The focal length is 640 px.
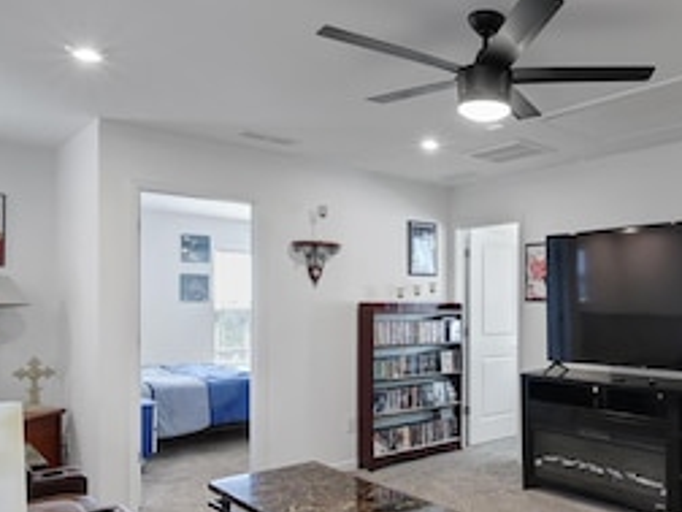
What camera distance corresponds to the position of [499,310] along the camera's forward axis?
603 cm

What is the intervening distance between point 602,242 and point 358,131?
176 centimetres

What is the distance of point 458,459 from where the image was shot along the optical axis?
5236mm

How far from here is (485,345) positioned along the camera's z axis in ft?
19.3

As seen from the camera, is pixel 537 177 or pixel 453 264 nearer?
pixel 537 177

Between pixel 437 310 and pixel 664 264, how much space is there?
7.71 ft

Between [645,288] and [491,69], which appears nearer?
[491,69]

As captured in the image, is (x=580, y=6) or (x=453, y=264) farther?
(x=453, y=264)

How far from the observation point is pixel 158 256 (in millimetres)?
8012

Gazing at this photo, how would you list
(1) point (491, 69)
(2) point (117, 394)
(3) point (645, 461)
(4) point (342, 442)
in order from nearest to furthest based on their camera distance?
(1) point (491, 69) < (3) point (645, 461) < (2) point (117, 394) < (4) point (342, 442)

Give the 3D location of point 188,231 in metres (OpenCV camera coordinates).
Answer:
(-1.60, -0.23, 8.23)

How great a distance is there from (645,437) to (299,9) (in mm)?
2984

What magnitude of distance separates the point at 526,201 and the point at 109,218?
298 cm

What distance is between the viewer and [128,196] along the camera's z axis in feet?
14.9

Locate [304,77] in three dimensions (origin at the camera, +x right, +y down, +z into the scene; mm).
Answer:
(-111, -866, 3414)

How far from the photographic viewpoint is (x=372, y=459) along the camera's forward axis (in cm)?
507

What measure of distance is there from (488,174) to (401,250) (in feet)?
3.30

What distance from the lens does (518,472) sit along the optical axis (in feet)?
15.3

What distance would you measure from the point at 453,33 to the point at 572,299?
226 cm

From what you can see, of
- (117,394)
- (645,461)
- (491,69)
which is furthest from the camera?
(117,394)

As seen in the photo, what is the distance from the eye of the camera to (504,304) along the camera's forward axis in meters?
6.08

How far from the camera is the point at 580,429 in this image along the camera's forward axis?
3.97m

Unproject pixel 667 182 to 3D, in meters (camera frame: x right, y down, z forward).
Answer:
(2.24, -0.51, 4.01)
